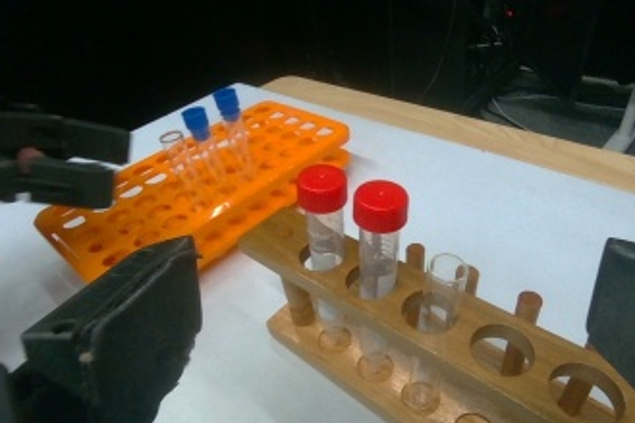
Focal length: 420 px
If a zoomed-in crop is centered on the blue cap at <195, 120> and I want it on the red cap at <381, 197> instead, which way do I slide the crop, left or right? Right
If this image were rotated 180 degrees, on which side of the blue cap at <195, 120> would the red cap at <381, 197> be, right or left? Left
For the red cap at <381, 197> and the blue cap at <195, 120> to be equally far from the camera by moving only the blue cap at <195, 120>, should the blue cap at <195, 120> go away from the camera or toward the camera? Toward the camera
